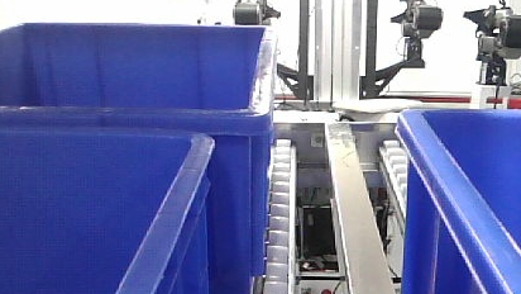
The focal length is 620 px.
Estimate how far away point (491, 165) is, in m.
0.470
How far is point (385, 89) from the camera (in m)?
2.304
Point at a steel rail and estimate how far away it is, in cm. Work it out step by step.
Position in the image: (364, 271)
Opposite edges: (350, 293), (392, 282)
Size in pixels = √((392 − 350)² + (293 − 282)²) = 43 px
Physical size ≈ 3.9 cm
Distance from the camera = focal length × physical size / size in pixels = 620 × 3.9 / 43 = 56.2 cm
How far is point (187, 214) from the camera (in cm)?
31.2
